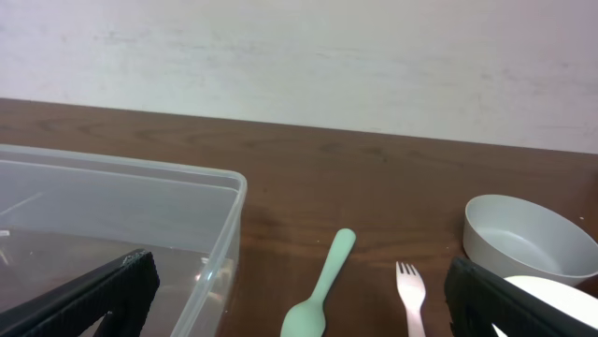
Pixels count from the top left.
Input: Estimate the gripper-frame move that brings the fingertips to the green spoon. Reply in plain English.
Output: The three-part move needed to put the fingertips on the green spoon is 0.006 m to the right, 0.147 m down and 0.105 m forward.
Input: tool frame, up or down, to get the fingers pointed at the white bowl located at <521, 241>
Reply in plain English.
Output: To aim directly at the white bowl located at <521, 241>, the end effector must shift, in its own frame, down.
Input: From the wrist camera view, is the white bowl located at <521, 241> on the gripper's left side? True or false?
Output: false
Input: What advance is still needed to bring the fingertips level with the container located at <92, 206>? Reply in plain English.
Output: The approach-axis offset between the TCP and the container located at <92, 206> is 0.190 m.
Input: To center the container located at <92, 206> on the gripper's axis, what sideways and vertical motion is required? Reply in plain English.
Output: In the gripper frame, pointing the fingers straight at the container located at <92, 206> calls for a shift of 0.210 m to the left and 0.093 m down.
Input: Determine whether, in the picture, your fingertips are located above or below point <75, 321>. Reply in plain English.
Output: The fingertips appear above point <75, 321> in the picture.
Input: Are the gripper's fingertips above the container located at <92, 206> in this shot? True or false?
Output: False.
